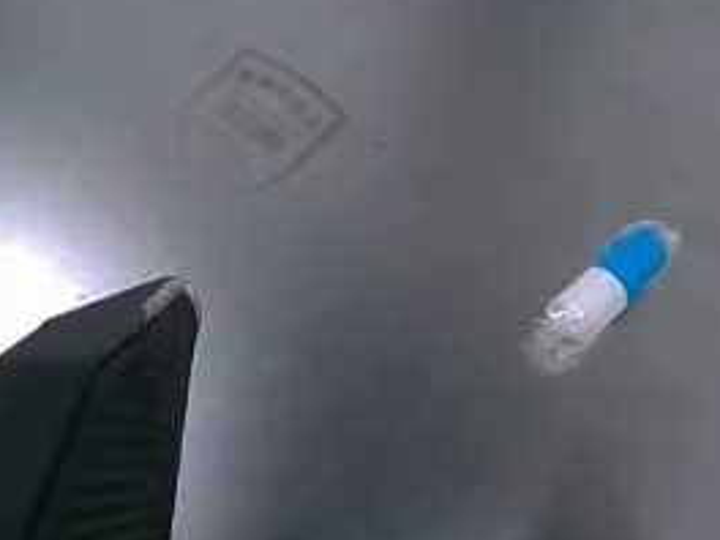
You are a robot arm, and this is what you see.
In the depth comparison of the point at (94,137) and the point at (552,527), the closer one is the point at (552,527).
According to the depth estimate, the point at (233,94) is 15.9 centimetres from the camera.
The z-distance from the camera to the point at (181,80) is 16.0 centimetres.
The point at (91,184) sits 14.9 centimetres from the camera.
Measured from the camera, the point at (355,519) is 12.9 centimetres away.
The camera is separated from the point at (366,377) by 13.8 centimetres.
